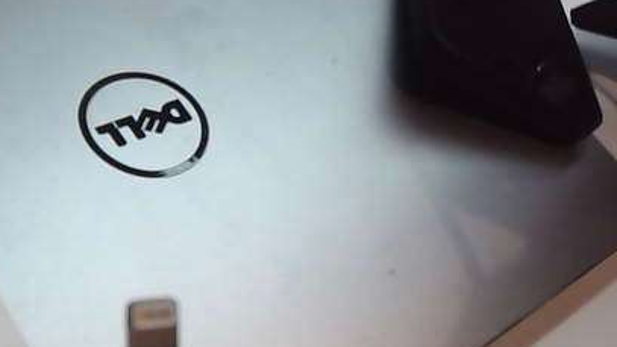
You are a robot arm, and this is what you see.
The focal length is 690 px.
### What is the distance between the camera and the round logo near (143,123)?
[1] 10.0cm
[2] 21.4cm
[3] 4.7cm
2

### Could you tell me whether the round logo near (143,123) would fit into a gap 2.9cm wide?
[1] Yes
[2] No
2

